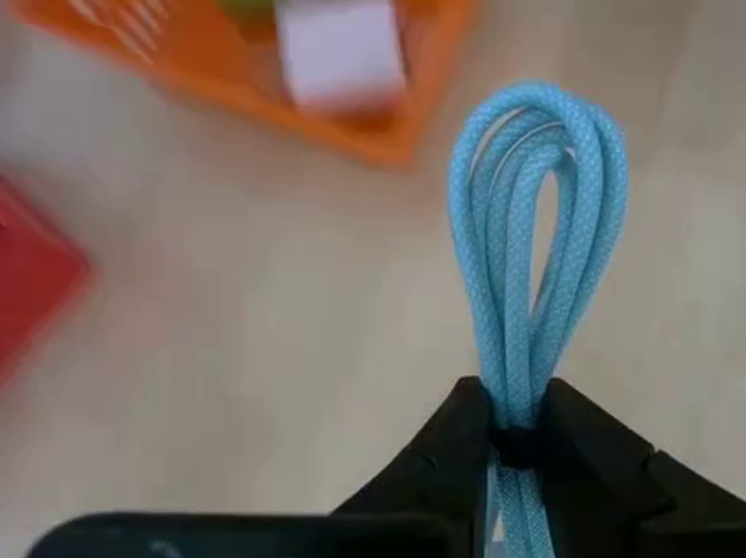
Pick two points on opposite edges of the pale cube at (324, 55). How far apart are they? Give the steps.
Physical size ≈ 4.4 cm
Endpoints: (281, 55), (401, 55)
Size in the image = 401 - 281 = 120 px
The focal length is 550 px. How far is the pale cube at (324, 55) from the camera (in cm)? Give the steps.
Depth = focal length * physical size / size in the image = 550 * 4.4 / 120 = 20.2 cm
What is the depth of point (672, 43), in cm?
22.2
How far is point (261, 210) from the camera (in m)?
0.226
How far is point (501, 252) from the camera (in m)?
0.095
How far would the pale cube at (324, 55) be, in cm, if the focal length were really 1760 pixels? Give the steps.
Depth = focal length * physical size / size in the image = 1760 * 4.4 / 120 = 64.5 cm
